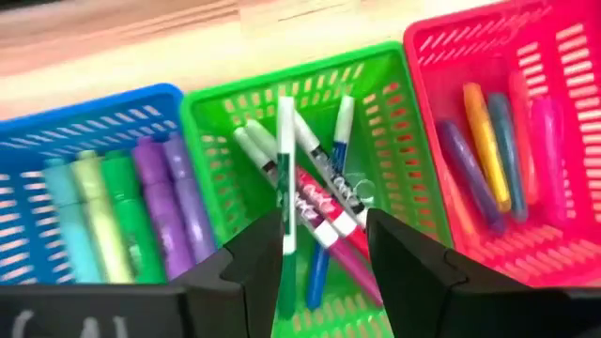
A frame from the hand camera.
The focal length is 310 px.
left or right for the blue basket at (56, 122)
left
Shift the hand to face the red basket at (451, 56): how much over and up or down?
right: 3.3in, up: 2.3in
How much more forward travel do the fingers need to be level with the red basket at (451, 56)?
4.3in
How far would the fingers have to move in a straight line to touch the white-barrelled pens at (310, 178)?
2.8in
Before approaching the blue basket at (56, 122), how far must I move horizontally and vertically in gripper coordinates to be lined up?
left: 4.8in, up: 1.2in
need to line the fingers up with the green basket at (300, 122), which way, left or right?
left
